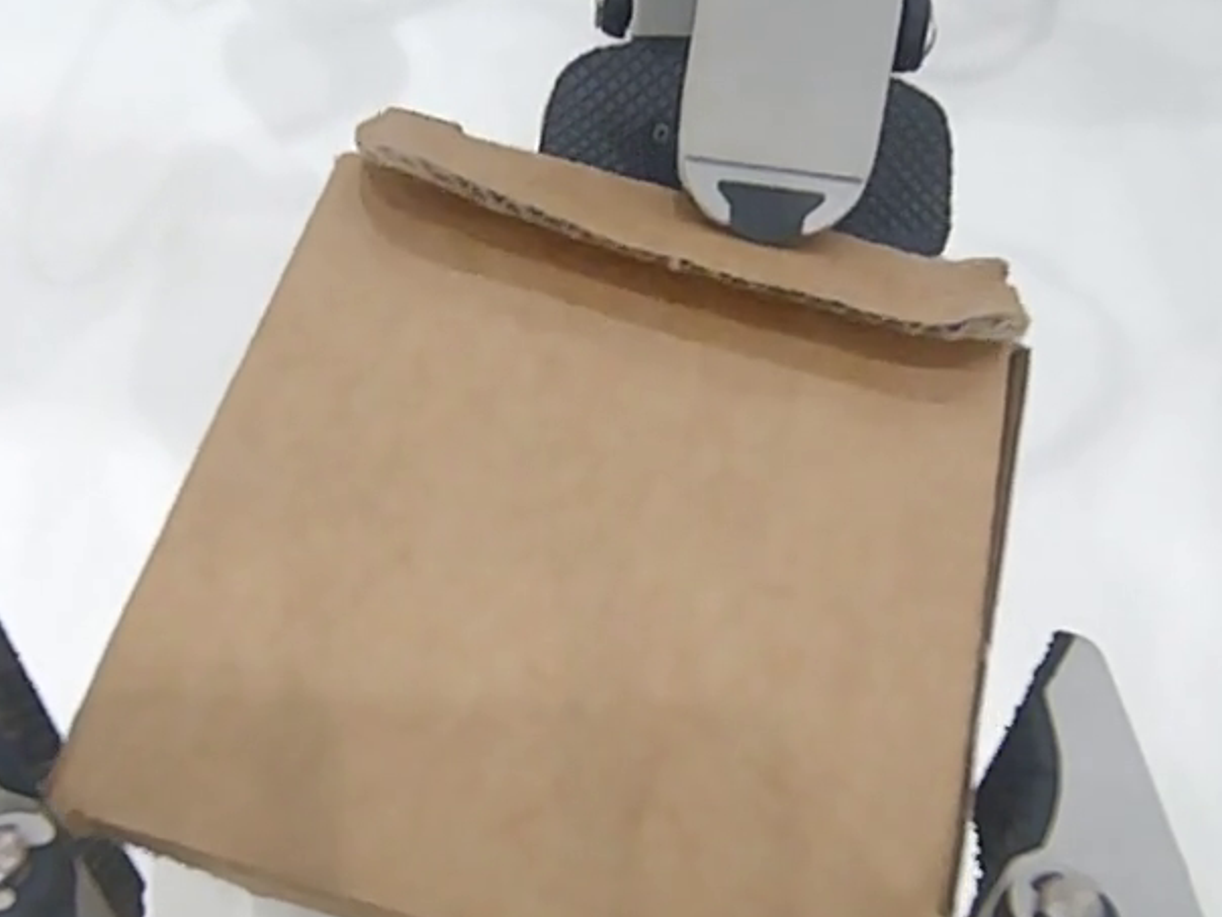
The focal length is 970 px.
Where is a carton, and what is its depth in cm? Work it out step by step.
Pixel: (567, 606)
Edge pixels: (188, 475), (984, 678)
Apparent span = √((984 − 188)² + (678 − 475)²) = 821 px
Real span ≈ 8.2 cm
Depth = focal length × real span / apparent span = 970 × 8.2 / 821 = 9.7 cm
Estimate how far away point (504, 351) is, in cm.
10.4
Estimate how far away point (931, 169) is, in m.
0.12
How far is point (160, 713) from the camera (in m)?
0.09
